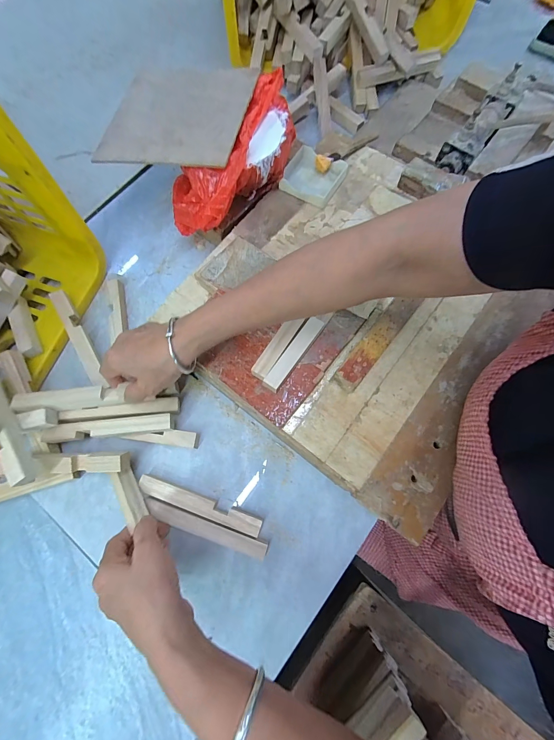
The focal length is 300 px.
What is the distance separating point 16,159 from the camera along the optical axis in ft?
0.982

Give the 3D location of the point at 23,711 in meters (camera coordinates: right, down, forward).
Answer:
(-0.258, 0.348, 0.278)

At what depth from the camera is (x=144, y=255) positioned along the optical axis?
0.461 m

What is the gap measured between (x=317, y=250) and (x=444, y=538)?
0.364 m

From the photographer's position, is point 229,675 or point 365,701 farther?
point 365,701

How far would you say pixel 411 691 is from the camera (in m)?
0.473

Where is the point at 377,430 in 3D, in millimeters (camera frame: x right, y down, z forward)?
(112, 70, 337)

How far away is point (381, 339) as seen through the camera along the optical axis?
13.85 inches

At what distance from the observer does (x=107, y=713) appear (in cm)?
28.2

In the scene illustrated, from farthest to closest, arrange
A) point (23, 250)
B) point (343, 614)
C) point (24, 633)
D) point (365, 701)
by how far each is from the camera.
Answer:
point (343, 614), point (23, 250), point (365, 701), point (24, 633)

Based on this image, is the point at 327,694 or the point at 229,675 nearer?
the point at 229,675

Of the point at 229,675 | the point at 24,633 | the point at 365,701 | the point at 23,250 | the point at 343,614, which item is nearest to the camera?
the point at 229,675

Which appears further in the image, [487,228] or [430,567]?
[430,567]

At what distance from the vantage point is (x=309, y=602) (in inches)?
12.43

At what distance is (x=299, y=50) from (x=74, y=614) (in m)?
0.857

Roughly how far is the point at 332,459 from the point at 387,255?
0.208 meters

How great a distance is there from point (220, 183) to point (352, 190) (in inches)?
7.73

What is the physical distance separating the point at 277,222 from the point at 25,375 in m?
0.381

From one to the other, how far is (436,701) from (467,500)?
490mm

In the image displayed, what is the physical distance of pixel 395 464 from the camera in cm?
34.8

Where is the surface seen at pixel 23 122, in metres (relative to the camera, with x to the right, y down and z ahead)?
(-0.447, -0.434, 0.535)

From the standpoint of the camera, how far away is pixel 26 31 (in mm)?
606

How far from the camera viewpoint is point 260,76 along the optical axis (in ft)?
1.329
